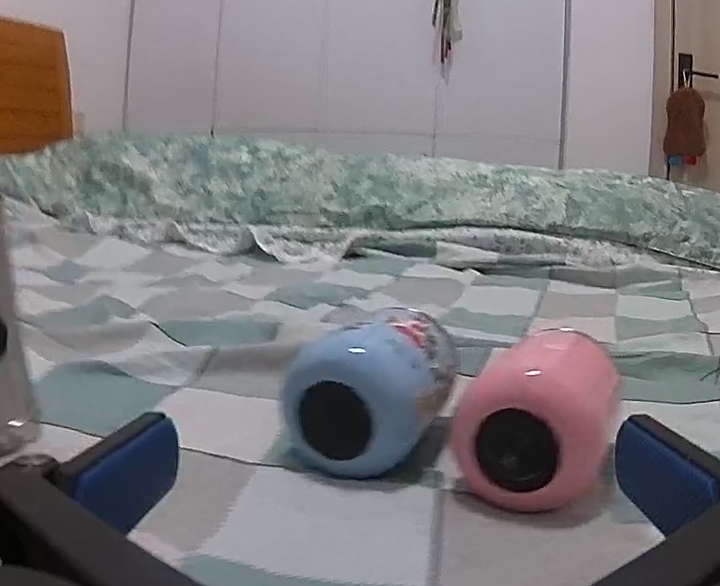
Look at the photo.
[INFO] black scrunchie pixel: not visible
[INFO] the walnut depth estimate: walnut not found
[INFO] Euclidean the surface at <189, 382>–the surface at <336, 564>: 25.6cm
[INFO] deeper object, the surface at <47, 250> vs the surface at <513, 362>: the surface at <47, 250>
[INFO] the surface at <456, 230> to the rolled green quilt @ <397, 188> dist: 15.8cm
